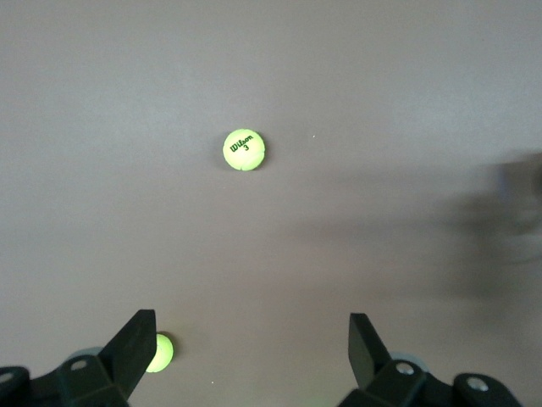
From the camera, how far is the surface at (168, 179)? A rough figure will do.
Estimated at 23 in.

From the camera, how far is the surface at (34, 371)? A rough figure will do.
Estimated at 26 in.

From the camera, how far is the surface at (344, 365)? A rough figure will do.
Estimated at 26 in.

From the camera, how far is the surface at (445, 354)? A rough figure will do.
Estimated at 26 in.

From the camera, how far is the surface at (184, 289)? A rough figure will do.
Estimated at 25 in.

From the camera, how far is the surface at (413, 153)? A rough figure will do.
Estimated at 23 in.

